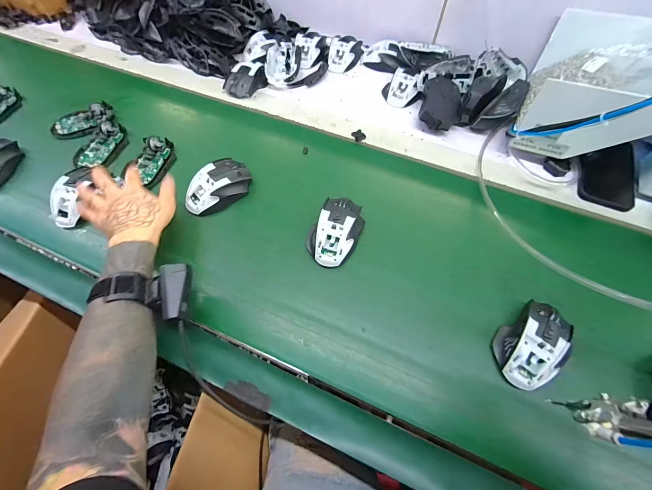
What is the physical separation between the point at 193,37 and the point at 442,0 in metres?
0.520

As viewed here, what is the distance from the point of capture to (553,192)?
1.697 ft

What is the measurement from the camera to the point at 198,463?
18.17 inches

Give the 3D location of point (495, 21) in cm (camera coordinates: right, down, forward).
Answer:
(32.3, -42.6, 57.8)

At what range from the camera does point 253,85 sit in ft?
2.050

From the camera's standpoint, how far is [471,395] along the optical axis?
385 mm

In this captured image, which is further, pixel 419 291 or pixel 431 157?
pixel 431 157

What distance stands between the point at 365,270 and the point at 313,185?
7.12 inches

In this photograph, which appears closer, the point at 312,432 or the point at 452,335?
the point at 312,432

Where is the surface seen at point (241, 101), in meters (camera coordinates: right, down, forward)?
(-0.174, -0.294, 0.621)

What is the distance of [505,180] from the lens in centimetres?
52.2

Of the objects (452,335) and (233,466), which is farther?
(233,466)

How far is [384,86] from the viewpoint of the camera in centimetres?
63.6

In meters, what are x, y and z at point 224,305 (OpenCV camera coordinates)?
(-0.144, 0.086, 0.429)

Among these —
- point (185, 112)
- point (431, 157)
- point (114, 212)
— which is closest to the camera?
point (114, 212)

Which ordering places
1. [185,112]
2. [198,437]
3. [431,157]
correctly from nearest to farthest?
[198,437] < [431,157] < [185,112]

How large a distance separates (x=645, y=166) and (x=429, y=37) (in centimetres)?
46.4

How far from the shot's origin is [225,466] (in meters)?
0.487

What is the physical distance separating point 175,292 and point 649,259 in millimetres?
712

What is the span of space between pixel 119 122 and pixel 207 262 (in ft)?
1.207

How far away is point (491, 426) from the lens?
1.228 ft

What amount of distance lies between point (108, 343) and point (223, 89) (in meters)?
0.534

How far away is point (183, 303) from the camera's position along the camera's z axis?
0.364 metres
